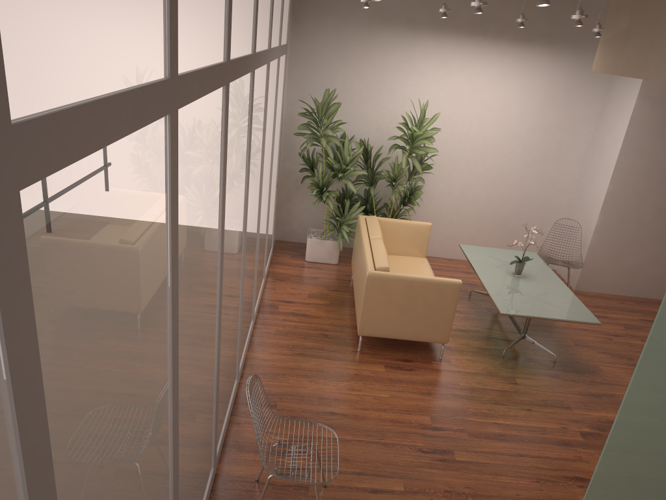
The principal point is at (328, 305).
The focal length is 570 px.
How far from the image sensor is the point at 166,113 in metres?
1.68

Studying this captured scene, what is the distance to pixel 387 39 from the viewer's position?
6845 millimetres

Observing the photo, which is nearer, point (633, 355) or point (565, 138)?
point (633, 355)

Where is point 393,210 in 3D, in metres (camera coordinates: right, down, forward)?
(0.82, -1.21, 7.32)

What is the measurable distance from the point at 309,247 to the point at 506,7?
11.9ft

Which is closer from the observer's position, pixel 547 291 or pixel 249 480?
pixel 249 480

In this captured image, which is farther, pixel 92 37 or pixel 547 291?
pixel 547 291

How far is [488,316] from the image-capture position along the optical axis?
6.44 metres

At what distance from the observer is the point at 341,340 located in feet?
18.2

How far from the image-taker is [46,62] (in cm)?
94

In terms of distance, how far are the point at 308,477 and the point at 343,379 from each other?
174cm

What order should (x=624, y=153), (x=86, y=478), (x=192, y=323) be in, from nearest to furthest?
(x=86, y=478) → (x=192, y=323) → (x=624, y=153)

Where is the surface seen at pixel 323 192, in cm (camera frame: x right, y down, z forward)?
(-6, -136, 691)

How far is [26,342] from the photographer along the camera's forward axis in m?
0.96

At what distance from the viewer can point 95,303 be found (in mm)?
1273

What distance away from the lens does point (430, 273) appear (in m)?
6.27

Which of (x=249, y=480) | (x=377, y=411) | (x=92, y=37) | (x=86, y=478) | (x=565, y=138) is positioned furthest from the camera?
(x=565, y=138)

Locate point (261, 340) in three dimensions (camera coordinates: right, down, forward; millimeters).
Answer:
(-628, 327, 5372)

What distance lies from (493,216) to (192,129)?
20.9ft

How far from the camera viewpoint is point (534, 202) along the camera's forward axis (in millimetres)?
7694

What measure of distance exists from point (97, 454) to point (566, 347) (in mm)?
5464

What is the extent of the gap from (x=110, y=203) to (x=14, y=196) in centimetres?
44

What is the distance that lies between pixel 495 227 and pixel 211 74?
6213mm
